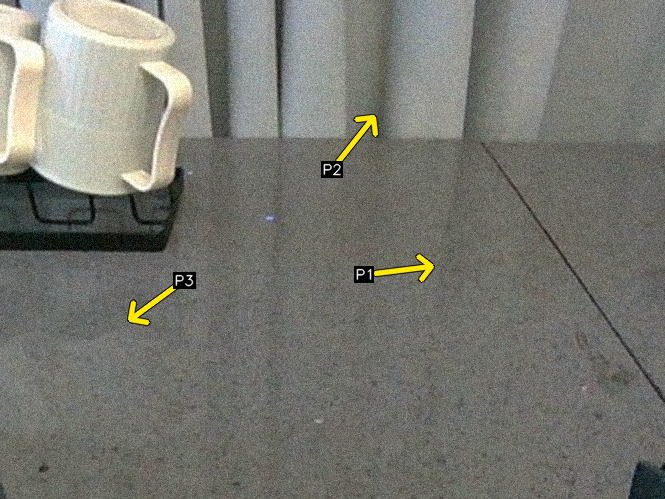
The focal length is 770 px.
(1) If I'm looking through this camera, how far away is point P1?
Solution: ~0.504 m
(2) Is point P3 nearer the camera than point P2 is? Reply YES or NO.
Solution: YES
